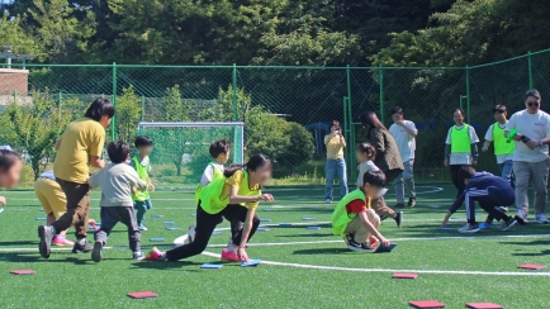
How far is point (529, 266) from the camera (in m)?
6.910
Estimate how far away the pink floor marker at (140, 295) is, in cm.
571.9
